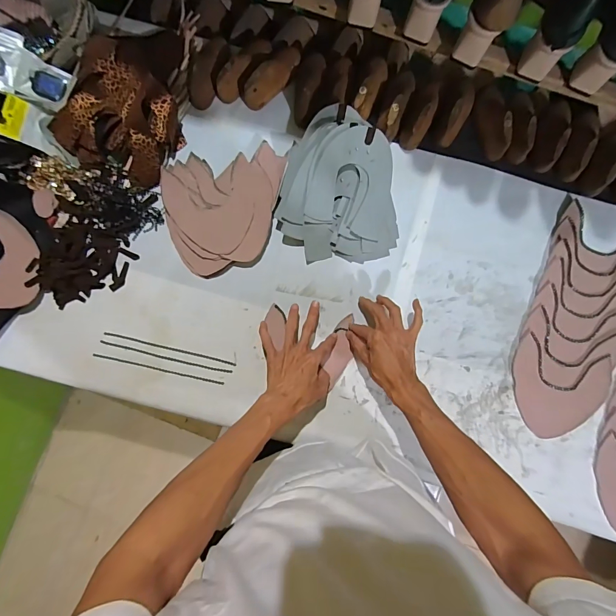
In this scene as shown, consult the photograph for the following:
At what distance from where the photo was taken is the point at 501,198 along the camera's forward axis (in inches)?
25.57

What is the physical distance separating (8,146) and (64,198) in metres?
0.106

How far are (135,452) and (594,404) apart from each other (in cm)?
146.6

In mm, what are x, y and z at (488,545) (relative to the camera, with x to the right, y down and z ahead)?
(187, 246, 367)

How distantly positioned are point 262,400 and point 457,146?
1.932 feet

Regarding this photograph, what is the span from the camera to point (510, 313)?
2.094ft

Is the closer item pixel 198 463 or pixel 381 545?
pixel 381 545

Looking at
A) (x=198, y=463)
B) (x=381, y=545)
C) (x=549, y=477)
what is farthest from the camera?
(x=549, y=477)

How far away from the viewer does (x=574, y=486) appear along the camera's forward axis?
611 millimetres

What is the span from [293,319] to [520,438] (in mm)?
450

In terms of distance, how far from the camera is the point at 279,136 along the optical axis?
26.41 inches

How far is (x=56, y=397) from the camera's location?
1.346m

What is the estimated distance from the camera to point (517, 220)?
650 mm

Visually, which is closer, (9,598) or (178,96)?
(178,96)

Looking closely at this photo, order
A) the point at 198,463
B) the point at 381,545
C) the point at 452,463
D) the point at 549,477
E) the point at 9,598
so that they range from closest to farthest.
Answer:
the point at 381,545 < the point at 198,463 < the point at 452,463 < the point at 549,477 < the point at 9,598

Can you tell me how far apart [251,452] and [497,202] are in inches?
23.55

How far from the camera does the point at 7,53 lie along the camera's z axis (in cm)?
60.5

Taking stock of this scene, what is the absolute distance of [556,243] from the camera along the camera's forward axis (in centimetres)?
64.5

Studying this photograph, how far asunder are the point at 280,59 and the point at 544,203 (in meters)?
0.552

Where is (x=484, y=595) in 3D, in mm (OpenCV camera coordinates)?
(118, 193, 237)

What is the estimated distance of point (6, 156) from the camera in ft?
1.974

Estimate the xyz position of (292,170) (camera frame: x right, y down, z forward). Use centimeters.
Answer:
(-2.7, -23.7, 61.1)

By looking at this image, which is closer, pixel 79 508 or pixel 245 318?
pixel 245 318
